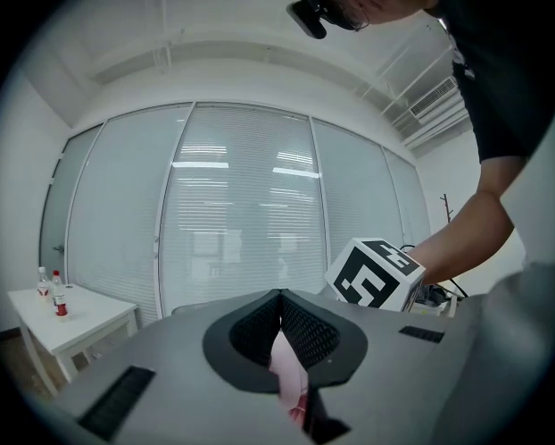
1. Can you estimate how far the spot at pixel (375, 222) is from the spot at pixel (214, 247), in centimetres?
132.7 cm
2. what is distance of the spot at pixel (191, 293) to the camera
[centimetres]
66.4 cm
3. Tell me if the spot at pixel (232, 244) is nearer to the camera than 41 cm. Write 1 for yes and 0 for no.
0
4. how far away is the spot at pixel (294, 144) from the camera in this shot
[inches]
40.2 in
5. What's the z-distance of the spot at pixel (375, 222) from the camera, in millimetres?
1085 mm
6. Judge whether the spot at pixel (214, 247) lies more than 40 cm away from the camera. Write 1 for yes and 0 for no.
1
